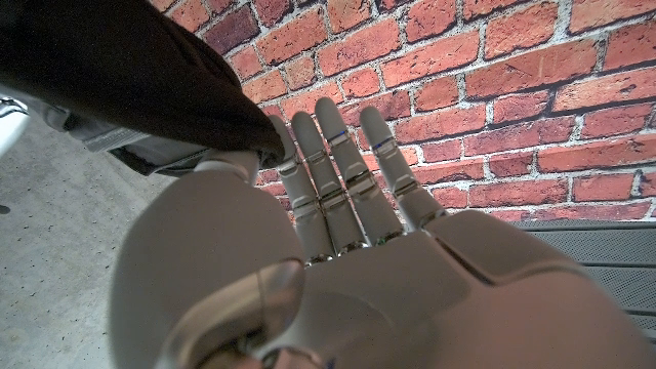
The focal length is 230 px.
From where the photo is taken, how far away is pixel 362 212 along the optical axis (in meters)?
0.111

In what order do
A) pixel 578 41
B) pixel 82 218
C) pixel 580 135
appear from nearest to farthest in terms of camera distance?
pixel 578 41, pixel 580 135, pixel 82 218

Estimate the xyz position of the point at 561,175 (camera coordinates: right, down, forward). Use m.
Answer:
(0.534, -0.030, 0.511)

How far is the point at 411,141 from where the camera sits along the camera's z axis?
1.919ft

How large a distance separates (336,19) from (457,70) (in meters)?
0.265

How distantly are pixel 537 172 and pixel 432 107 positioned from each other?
283mm

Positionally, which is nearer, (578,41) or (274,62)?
(578,41)

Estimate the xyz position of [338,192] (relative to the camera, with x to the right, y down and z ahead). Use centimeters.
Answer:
(0.9, 0.1, 12.1)

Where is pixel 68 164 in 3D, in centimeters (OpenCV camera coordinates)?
(-76.9, -7.2, 69.0)

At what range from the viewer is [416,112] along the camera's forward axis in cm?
53.7

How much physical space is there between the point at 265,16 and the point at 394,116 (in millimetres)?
365

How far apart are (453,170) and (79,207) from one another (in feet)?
3.602

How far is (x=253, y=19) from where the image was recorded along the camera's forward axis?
0.534m

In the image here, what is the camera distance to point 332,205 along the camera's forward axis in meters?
0.120

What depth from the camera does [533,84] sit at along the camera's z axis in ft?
1.407

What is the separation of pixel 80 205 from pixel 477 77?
3.647 ft

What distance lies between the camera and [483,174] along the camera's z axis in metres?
0.575

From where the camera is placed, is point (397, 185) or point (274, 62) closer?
point (397, 185)

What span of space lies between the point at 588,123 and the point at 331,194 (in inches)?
24.30

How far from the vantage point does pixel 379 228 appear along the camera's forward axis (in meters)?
0.104

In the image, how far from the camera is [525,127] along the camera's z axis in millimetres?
482

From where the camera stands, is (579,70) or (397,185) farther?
(579,70)

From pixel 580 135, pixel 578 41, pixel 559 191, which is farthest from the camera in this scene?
pixel 559 191
